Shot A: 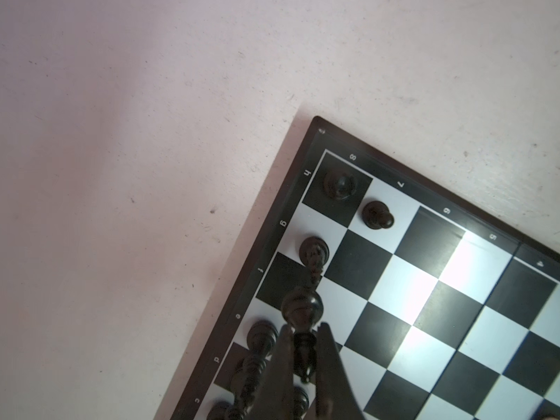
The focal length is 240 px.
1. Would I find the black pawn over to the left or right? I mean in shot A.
Right.
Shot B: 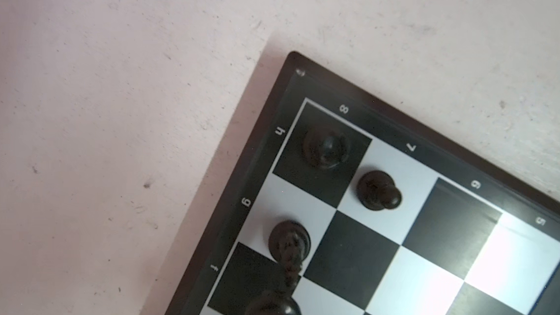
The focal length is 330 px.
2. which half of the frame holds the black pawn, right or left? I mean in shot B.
Right.
